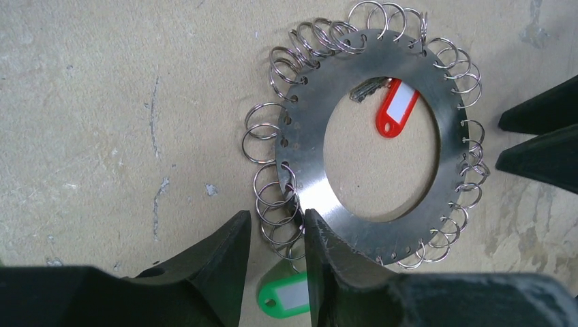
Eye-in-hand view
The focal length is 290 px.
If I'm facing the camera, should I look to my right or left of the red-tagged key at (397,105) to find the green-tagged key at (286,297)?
right

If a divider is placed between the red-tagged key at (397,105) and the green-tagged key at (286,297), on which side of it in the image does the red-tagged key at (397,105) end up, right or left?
right

